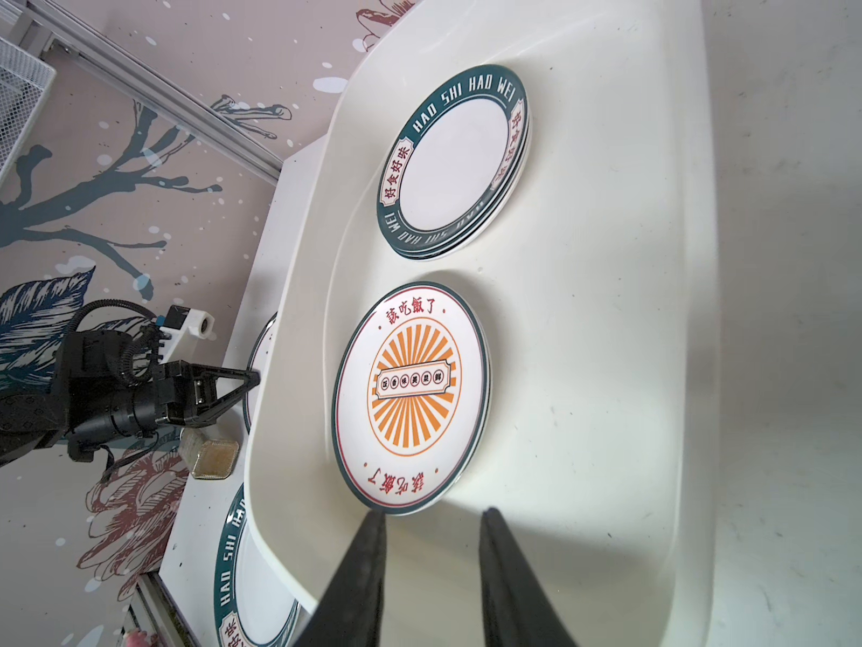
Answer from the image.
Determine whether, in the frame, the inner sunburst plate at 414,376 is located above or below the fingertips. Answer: above
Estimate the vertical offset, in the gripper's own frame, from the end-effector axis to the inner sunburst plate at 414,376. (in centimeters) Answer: down: 9.4
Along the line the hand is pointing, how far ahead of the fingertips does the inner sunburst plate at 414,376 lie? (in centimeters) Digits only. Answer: 19.9
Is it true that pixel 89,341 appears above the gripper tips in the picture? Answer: yes
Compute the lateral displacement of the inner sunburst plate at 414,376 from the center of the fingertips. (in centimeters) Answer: left: 1.7
